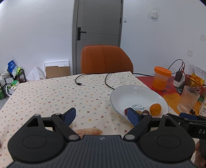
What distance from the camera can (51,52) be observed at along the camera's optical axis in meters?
1.451

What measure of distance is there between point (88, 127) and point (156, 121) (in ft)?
0.659

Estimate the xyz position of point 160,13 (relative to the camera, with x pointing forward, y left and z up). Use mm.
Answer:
(697, -655, 829)

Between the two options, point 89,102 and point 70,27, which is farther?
point 70,27

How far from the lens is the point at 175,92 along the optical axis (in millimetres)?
453

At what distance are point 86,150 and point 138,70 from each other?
4.697 feet

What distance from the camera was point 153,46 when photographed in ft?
3.200

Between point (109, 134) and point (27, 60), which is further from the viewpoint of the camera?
point (27, 60)

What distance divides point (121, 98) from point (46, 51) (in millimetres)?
1636

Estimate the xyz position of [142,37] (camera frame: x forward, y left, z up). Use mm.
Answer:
(1115, -552, 671)

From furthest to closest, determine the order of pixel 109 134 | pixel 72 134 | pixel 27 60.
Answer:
pixel 27 60 > pixel 109 134 > pixel 72 134

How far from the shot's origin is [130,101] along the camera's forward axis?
0.349m

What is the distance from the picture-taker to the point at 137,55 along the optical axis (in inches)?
51.08

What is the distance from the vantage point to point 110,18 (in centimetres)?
143.9

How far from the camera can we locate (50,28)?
1.242m

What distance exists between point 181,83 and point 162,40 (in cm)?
56.5

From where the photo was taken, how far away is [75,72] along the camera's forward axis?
174.5 cm

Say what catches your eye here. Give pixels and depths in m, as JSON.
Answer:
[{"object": "dotted tablecloth", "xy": [51, 93], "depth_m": 0.371}]
